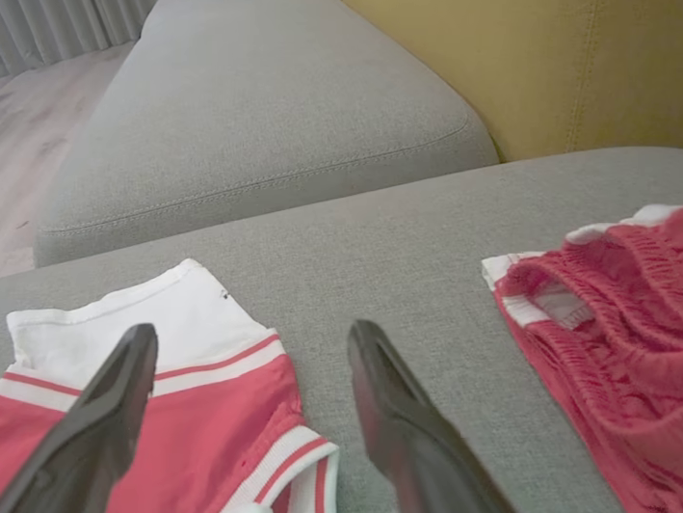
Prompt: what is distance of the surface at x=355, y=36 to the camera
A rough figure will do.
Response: roughly 31 in

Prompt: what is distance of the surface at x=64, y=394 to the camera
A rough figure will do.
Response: roughly 9 in

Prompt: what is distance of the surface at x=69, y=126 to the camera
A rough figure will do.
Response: roughly 75 in

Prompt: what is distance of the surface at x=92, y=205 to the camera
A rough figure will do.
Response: roughly 20 in

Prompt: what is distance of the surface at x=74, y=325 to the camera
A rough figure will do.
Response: roughly 10 in

